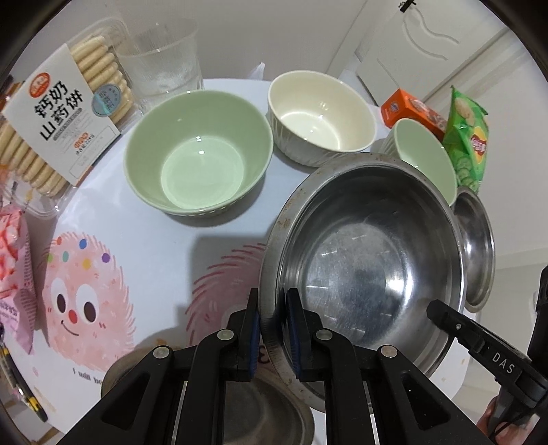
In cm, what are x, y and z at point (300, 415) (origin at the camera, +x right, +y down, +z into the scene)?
(2.0, 13.8, 12.4)

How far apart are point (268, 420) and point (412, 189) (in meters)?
0.256

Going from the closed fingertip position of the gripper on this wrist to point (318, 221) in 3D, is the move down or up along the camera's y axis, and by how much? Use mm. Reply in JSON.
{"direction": "up", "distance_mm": 48}

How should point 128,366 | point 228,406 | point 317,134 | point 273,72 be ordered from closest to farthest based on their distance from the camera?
point 128,366 → point 228,406 → point 317,134 → point 273,72

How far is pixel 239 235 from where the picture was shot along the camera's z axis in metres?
0.192

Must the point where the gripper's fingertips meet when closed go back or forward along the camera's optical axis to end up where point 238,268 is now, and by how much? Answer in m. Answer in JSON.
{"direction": "forward", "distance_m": 0.056}

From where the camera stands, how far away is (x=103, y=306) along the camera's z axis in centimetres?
15.2

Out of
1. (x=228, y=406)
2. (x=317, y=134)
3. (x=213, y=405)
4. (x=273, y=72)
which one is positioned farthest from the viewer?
(x=273, y=72)

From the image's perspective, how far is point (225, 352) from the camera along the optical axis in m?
0.072

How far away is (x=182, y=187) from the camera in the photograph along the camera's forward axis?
188mm

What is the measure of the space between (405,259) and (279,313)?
0.457 feet

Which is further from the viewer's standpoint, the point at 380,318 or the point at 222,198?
the point at 222,198

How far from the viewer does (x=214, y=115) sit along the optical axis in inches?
6.64

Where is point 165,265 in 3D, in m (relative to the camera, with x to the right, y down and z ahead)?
(-0.101, 0.023, 0.174)

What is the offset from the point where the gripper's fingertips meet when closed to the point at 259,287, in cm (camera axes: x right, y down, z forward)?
(-0.7, -1.2, -2.9)

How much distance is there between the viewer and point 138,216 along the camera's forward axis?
175 millimetres

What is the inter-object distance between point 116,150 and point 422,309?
366 mm

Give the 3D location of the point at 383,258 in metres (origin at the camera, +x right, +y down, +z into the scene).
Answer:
(0.096, 0.016, 0.170)

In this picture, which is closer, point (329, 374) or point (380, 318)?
point (329, 374)

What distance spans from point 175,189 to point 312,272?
0.149m

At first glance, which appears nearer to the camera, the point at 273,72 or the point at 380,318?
the point at 380,318

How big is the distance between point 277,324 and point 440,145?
298 millimetres

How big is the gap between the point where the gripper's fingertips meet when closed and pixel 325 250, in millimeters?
56

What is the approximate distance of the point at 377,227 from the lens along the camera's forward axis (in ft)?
0.554

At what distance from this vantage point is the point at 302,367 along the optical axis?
2.55 inches

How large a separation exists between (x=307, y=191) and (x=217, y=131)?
0.137 meters

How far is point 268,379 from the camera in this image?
123mm
